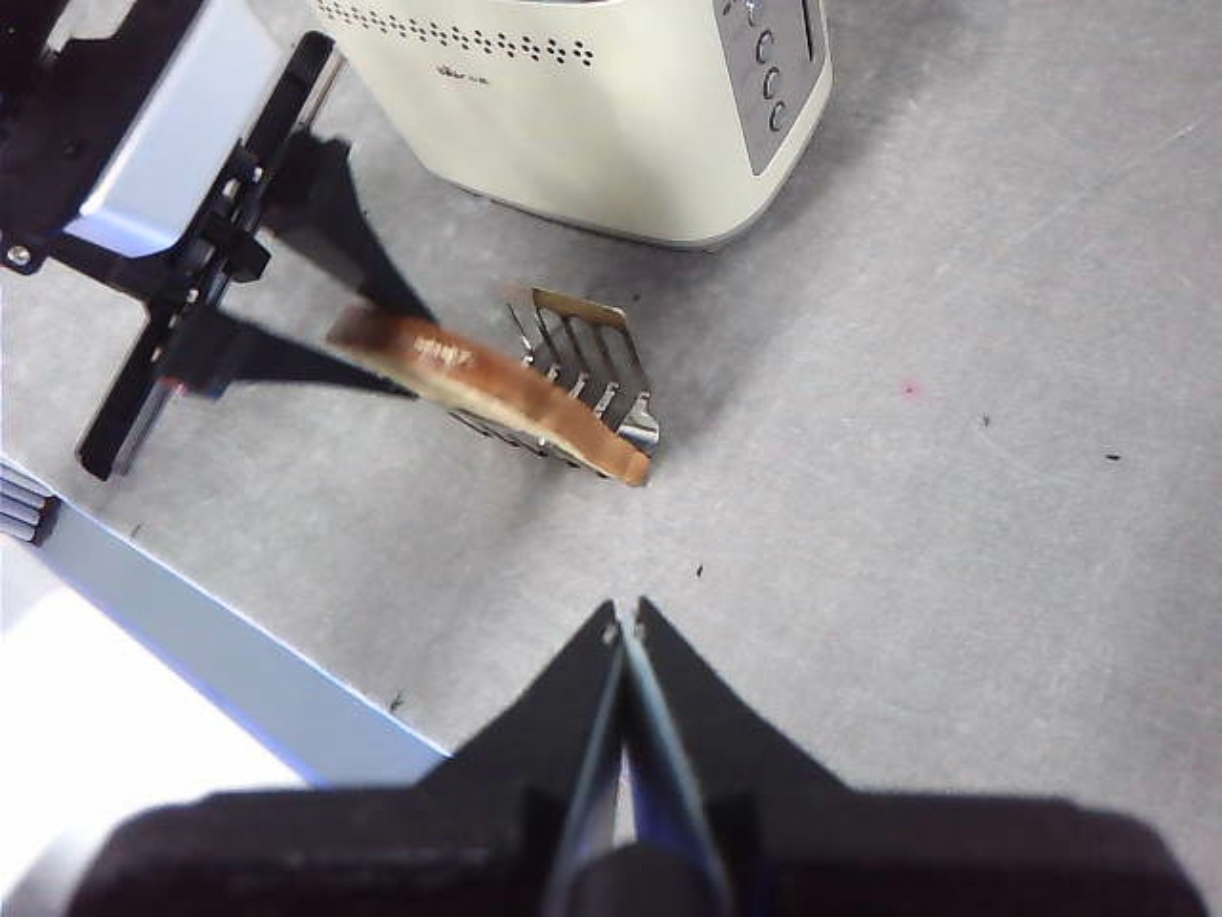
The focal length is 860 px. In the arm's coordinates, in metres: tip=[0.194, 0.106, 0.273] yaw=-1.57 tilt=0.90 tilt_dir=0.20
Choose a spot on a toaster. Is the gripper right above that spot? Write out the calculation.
Toaster: pixel (642, 119)
Going straight down, the gripper lands at: (784, 838)
Error right in the picture: about -0.029 m
Error up in the picture: about 0.281 m
Picture right, in the arm's axes = (cos(yaw), sin(yaw)) = (cos(-1.57), sin(-1.57)) = (0.001, -1.000)
Picture up, in the arm's axes = (-sin(yaw), cos(yaw)) = (1.000, 0.001)
Move = error right * picture right + error up * picture up = -0.029 * (0.001, -1.000) + 0.281 * (1.000, 0.001) = (0.281, 0.029) m
New position = tip + move = (0.194, 0.106) + (0.281, 0.029) = (0.475, 0.135) m
Distance to move = sqrt(0.281^2 + 0.029^2) = 0.282 m
Lined up (within 0.02 m)? 0.282 >= 0.02, so no
